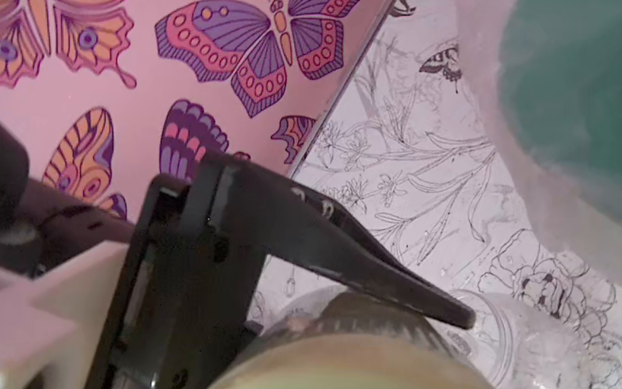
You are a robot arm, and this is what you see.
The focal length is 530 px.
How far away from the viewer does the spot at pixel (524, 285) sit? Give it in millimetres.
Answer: 422
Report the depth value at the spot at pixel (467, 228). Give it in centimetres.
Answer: 48
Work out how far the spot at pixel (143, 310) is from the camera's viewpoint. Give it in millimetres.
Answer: 162
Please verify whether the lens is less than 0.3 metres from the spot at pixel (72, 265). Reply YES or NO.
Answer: YES
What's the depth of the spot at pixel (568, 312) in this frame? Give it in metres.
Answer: 0.39
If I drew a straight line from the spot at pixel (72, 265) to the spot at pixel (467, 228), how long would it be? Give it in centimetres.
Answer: 40
